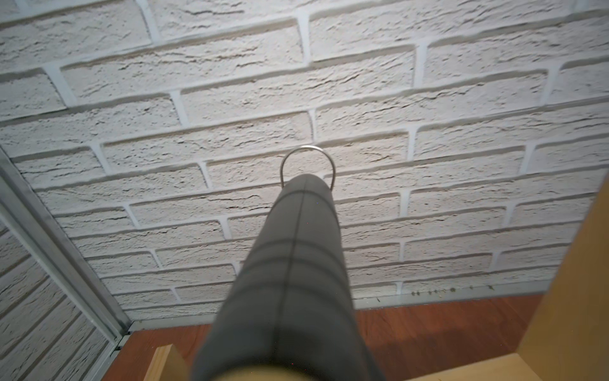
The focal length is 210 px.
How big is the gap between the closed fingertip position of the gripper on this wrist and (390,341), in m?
0.343

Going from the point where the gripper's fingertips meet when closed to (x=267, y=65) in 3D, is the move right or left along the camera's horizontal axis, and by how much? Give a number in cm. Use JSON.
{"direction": "left", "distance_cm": 4.0}

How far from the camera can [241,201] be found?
0.349 meters

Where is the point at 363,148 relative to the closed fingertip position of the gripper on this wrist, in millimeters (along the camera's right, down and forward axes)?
(91, -115, 212)

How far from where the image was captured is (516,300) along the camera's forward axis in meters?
0.366

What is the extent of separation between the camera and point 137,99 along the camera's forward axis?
0.279m

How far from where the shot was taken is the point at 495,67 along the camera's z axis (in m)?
0.263

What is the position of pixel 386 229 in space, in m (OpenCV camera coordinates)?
(0.150, 0.053, 0.370)

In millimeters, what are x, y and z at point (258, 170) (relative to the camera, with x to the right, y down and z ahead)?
(-63, -37, 324)

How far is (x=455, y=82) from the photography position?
0.886ft

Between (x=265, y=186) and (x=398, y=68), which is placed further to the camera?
(x=265, y=186)

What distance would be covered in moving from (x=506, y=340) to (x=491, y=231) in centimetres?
15.4

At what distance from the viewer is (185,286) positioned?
0.440 metres

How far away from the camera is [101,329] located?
45.4 cm

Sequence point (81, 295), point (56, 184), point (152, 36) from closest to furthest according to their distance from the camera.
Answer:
point (152, 36) < point (56, 184) < point (81, 295)

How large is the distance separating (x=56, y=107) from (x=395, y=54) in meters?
0.442

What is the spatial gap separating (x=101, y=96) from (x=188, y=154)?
12.1 centimetres

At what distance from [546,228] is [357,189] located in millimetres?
331

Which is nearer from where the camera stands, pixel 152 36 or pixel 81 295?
pixel 152 36

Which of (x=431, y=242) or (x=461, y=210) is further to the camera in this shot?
(x=431, y=242)

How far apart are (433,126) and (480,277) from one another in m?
0.309

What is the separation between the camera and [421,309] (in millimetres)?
385

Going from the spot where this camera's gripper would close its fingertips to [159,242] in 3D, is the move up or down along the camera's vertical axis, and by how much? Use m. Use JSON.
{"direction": "down", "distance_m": 0.027}

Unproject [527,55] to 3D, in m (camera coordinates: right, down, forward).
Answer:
(0.274, -0.159, 0.258)

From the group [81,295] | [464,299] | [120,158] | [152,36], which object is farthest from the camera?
[81,295]

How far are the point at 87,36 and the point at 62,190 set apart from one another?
233mm

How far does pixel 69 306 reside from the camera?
0.403 m
